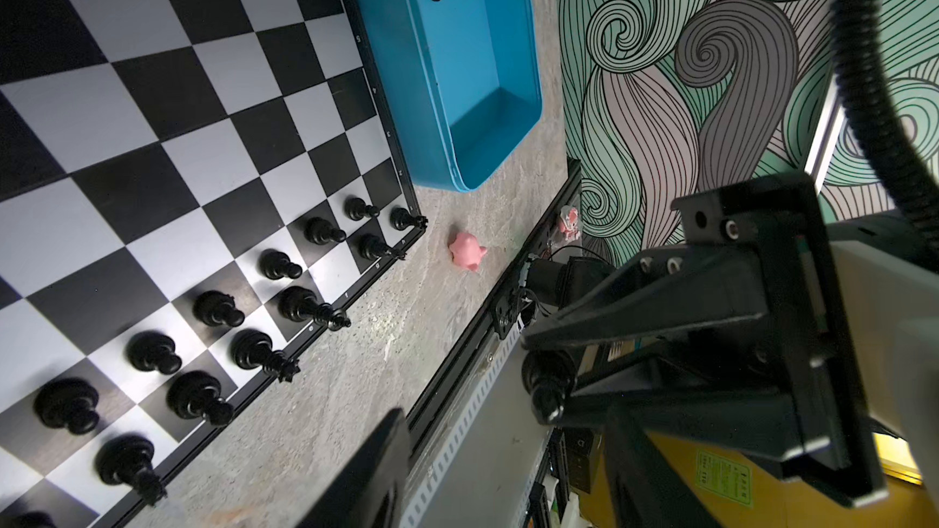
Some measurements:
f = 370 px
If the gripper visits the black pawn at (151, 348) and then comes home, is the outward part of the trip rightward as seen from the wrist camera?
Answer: no
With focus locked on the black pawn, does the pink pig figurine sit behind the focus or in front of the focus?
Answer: behind the focus
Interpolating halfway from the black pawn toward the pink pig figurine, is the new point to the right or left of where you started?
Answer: right
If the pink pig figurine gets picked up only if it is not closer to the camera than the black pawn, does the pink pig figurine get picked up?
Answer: yes
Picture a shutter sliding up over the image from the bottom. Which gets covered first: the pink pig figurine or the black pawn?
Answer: the black pawn
